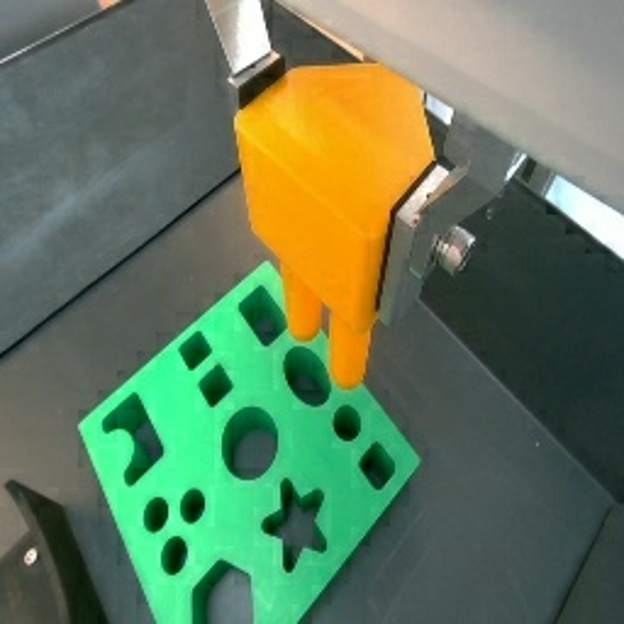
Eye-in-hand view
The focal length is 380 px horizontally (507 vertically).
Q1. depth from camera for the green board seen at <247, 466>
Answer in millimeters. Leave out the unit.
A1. 383

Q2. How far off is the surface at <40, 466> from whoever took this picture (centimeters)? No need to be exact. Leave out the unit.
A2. 39

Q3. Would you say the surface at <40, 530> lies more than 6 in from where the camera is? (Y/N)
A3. Y

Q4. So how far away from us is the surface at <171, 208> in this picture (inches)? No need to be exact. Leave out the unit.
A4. 21

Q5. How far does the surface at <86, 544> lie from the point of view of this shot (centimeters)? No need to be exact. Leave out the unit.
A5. 36

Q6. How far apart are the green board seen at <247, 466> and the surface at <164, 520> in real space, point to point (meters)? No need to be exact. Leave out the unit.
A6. 0.08

